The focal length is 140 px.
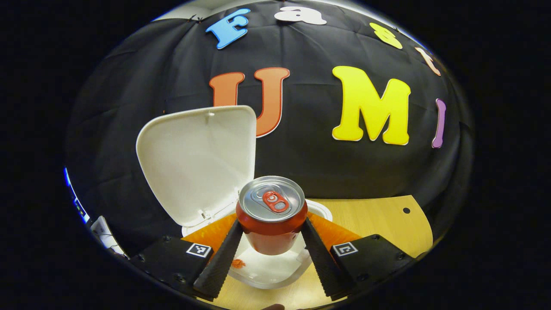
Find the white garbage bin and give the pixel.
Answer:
(267, 269)

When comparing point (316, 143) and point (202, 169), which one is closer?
point (202, 169)

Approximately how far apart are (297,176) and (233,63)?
22.21 inches

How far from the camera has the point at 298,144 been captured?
1.516 feet

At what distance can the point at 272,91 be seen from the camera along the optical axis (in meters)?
0.416

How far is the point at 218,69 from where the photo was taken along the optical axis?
408 mm

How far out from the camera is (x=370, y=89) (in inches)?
12.97

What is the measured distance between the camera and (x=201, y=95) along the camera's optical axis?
45.0 centimetres

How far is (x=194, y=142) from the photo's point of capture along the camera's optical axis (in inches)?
5.67

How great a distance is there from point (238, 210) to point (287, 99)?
419 mm

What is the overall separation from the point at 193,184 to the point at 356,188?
0.586 m

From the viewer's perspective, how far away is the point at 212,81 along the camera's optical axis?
0.427m

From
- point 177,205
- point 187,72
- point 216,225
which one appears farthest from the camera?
point 187,72

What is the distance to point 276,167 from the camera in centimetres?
50.5

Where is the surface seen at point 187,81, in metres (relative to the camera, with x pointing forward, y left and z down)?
(0.425, 0.387, -0.394)

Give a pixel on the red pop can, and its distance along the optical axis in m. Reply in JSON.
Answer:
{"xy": [271, 215], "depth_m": 0.098}

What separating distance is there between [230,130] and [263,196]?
0.417 ft

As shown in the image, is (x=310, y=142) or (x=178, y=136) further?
(x=310, y=142)

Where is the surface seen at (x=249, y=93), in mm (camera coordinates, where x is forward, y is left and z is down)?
(428, 87, -263)
